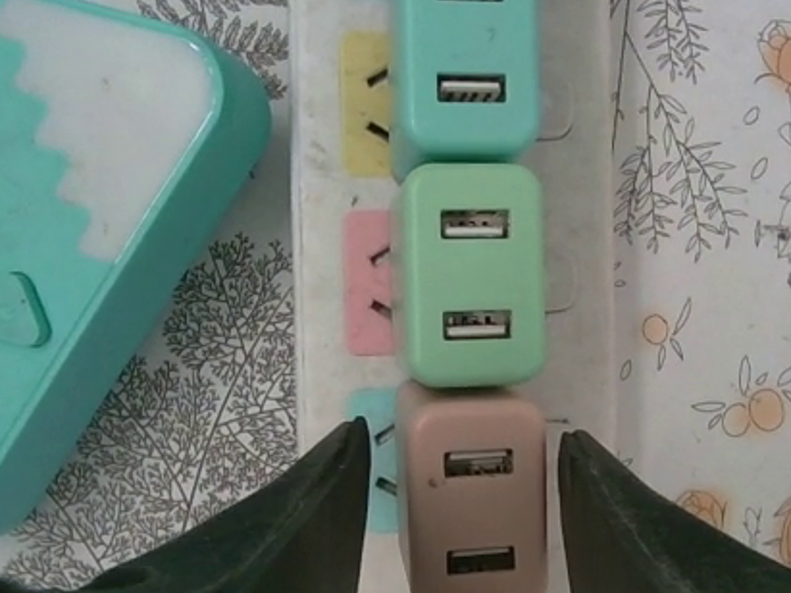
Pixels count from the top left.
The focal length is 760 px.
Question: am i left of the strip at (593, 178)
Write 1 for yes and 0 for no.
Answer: 1

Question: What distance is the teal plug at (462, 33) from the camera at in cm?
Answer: 13.3 centimeters

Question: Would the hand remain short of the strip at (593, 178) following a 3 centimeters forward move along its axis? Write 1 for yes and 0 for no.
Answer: 1

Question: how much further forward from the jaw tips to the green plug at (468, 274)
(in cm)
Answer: 1.5 centimeters

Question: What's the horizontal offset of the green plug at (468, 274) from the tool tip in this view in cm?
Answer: 0.1 centimeters to the right

